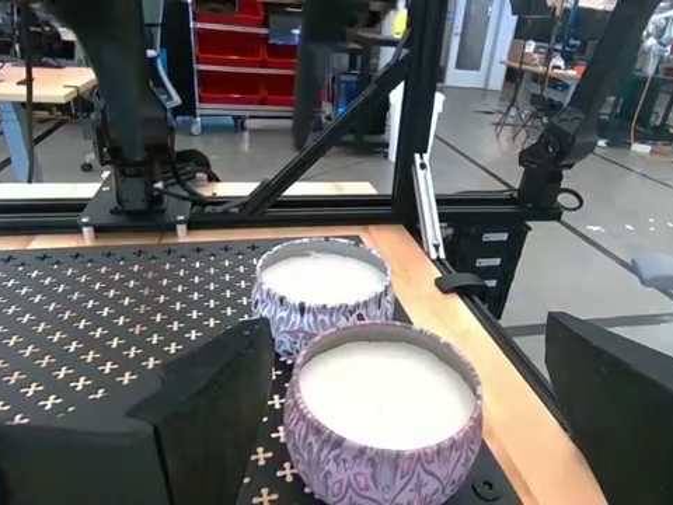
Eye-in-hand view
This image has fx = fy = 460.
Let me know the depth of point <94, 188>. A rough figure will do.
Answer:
0.72 metres
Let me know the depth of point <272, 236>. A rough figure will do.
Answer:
0.61 metres
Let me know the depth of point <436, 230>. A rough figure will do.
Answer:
0.60 metres
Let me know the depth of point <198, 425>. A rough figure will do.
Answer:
0.07 metres
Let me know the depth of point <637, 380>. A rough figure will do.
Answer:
0.07 metres
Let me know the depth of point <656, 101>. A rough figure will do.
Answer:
4.46 metres
